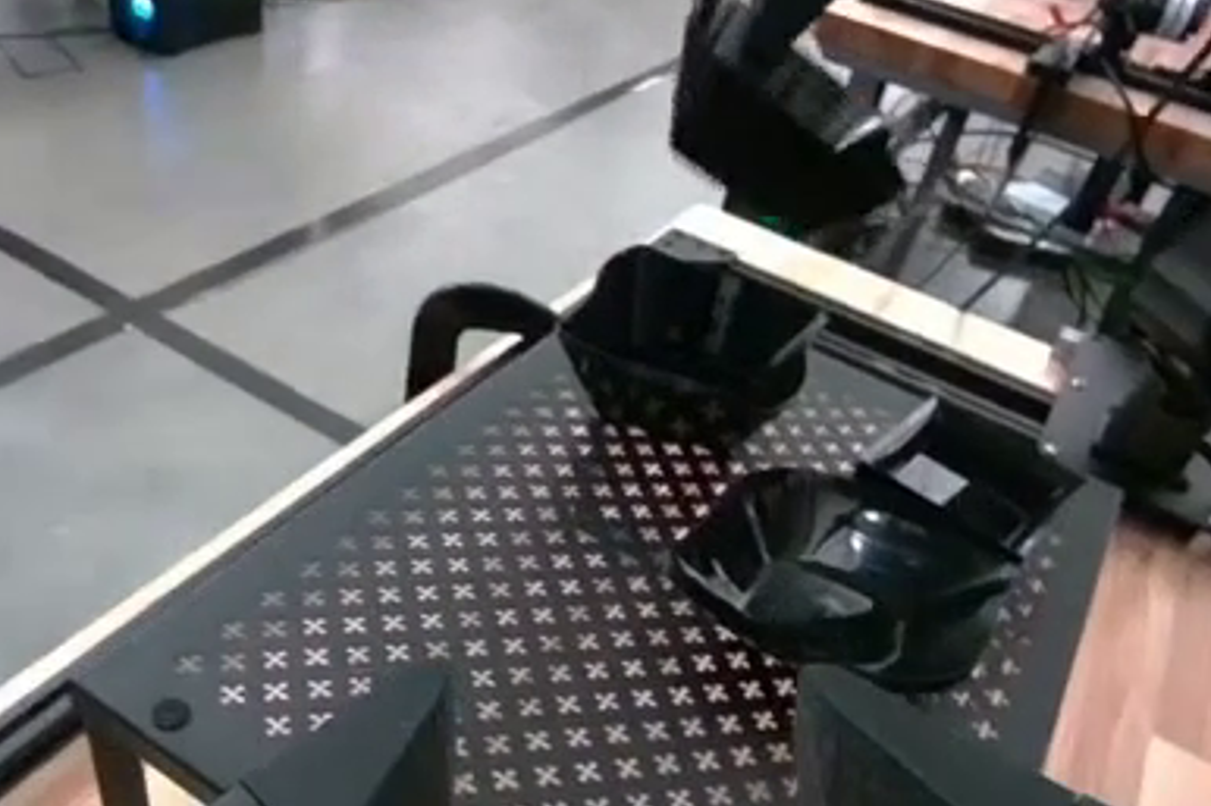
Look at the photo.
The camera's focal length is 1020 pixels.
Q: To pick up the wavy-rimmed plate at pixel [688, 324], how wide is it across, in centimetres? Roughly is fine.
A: My estimate is 10 cm.
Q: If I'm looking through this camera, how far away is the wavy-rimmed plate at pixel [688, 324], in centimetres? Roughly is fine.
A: I'd say 41 cm.
